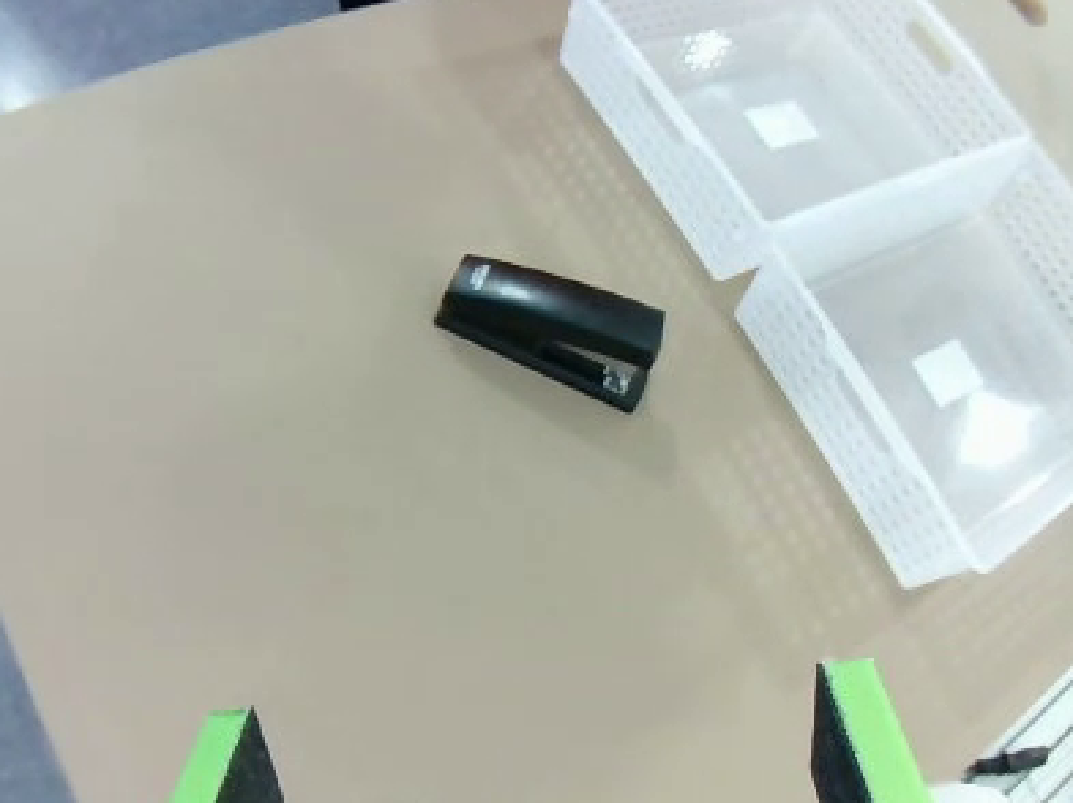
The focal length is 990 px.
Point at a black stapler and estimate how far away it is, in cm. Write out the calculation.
Location: (585, 337)
Edges: (451, 284), (652, 364)
Size in the image = sqrt((652 - 451)**2 + (364 - 284)**2) = 216 px
True size ~ 11.0 cm
Distance from the camera = focal length * true size / size in the image = 990 * 11.0 / 216 = 50.4 cm
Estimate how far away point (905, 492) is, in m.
0.48
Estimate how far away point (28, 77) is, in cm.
169.2
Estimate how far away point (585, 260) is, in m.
0.57
